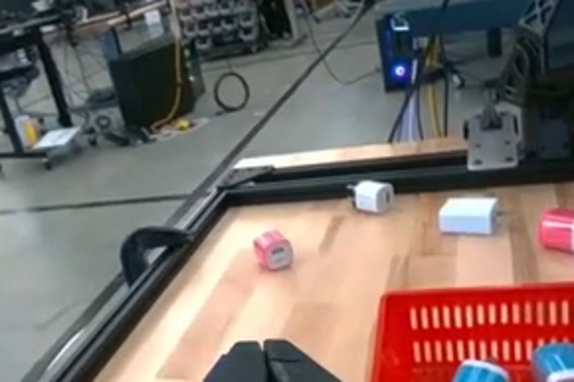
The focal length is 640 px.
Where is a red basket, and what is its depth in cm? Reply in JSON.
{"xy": [489, 323], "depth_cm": 41.9}
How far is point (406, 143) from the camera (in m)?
0.834
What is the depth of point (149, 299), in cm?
62.4
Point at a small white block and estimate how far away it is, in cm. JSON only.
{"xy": [468, 214], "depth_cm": 59.7}
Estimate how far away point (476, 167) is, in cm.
69.0
